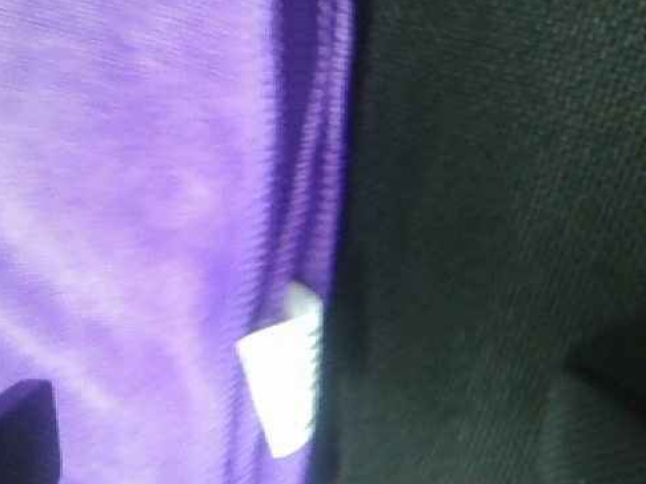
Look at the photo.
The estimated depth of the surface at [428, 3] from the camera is 106 millimetres.
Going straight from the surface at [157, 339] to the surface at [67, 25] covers 68 millimetres.
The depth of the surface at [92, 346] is 159 millimetres.
